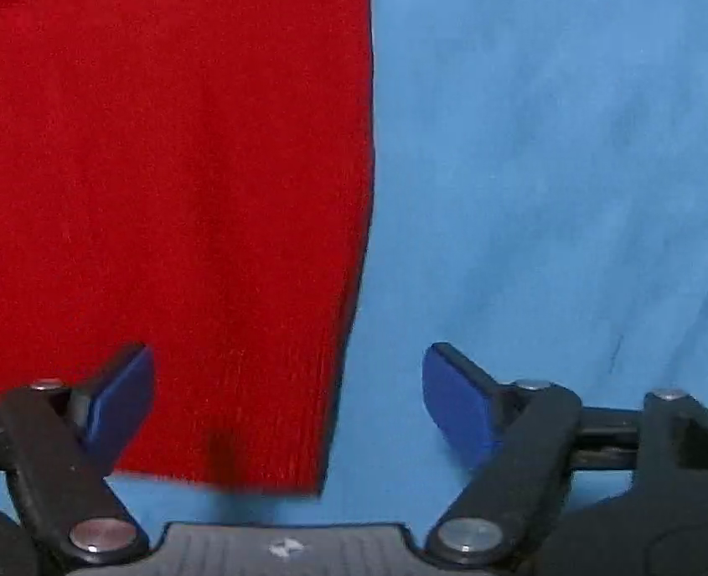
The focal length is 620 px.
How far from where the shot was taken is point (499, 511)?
7.0 centimetres

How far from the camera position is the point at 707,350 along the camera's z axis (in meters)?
0.204

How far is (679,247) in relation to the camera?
22.7cm

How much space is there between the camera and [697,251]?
0.224m

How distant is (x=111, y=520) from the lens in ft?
0.213

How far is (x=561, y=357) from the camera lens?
214 mm

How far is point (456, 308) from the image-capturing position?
0.759ft

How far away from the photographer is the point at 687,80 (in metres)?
0.269

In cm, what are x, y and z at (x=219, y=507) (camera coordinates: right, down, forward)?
(-4.3, 7.2, 19.2)

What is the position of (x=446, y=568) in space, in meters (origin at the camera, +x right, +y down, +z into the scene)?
(0.011, 0.031, 0.063)

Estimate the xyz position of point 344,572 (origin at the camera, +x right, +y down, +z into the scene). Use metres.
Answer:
(0.000, 0.030, 0.061)

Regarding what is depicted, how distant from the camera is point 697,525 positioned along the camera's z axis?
0.203 ft
